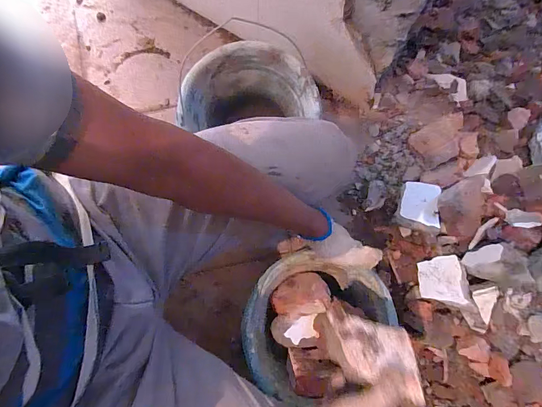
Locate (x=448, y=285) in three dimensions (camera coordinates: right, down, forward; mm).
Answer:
(330, 154, 633)

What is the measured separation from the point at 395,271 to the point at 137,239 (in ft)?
1.76

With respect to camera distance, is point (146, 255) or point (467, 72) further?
point (467, 72)

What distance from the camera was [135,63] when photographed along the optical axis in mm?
843

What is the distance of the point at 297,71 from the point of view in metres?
0.68

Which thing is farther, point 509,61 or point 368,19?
point 509,61

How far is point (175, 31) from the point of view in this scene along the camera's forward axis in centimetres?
85.9

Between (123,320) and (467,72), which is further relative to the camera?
(467,72)

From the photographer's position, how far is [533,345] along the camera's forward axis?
1.912ft

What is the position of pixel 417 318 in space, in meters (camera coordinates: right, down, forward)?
(0.276, 0.217, 0.639)

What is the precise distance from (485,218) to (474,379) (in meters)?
0.31

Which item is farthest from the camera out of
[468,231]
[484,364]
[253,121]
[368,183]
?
[368,183]

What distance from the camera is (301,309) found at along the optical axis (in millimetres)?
623

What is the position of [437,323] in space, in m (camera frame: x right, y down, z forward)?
(0.310, 0.225, 0.632)

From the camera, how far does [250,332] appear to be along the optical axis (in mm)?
573

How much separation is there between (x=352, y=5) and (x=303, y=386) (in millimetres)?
658

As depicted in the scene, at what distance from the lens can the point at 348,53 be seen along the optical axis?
0.70 metres

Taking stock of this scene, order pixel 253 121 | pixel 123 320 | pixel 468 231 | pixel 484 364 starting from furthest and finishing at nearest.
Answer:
pixel 468 231, pixel 484 364, pixel 253 121, pixel 123 320

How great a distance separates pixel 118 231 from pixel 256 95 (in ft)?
1.47

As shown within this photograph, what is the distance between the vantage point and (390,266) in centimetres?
73.7

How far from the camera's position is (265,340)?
608 millimetres

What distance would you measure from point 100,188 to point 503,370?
67.5cm

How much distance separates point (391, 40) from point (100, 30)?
0.69 meters
